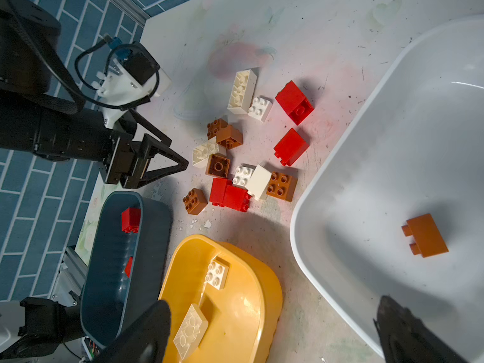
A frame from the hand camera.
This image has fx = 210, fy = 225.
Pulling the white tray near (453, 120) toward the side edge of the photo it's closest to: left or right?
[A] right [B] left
A
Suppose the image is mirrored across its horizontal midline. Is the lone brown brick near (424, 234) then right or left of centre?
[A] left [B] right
B
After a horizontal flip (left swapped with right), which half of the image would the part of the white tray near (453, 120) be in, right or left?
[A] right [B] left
B
